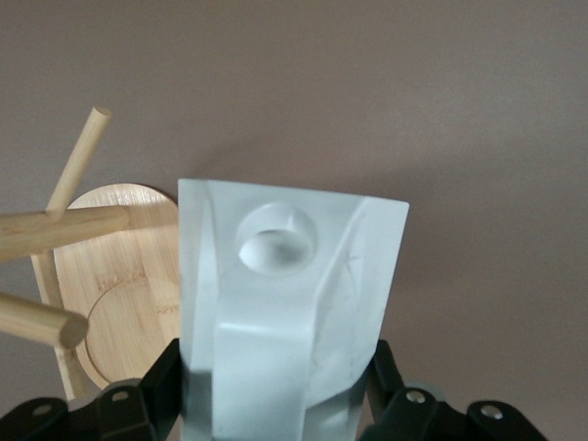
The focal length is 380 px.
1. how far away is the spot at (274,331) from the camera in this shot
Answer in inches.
approx. 4.1 in
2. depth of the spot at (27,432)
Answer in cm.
approx. 9.5 cm
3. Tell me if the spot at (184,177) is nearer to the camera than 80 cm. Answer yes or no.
yes
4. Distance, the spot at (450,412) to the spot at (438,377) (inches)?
approx. 13.9 in
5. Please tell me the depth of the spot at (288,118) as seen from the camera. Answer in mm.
approx. 381 mm
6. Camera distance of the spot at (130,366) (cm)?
approx. 37.4 cm
